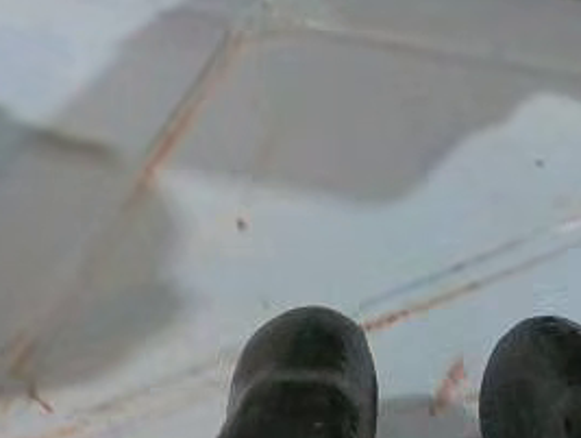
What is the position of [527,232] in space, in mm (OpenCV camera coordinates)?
(39, 2, 143)

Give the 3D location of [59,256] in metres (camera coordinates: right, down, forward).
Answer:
(-0.039, 0.007, 0.153)

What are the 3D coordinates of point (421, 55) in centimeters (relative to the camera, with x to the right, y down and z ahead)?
(2.8, -3.4, 18.9)

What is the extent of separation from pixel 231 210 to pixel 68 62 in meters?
0.069

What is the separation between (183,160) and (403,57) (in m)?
0.054

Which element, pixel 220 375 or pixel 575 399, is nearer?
pixel 575 399

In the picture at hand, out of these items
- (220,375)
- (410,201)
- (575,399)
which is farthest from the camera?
(410,201)

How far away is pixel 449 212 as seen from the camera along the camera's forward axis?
14.9 centimetres

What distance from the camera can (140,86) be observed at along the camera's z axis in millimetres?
192

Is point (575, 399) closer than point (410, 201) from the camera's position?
Yes

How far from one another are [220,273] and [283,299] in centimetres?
1.3

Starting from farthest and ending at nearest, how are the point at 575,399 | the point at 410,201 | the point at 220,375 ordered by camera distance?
the point at 410,201, the point at 220,375, the point at 575,399

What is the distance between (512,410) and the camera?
88 millimetres

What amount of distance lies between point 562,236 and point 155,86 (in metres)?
0.094

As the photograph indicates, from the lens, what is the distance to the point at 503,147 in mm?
161

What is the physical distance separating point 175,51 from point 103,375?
0.093 m

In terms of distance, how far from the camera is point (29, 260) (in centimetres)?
15.3

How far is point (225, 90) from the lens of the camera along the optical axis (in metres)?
0.188

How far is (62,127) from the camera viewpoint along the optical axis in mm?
184

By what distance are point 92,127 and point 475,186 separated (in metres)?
0.078

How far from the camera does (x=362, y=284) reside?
0.452 ft

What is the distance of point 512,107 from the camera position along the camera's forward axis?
6.73 inches
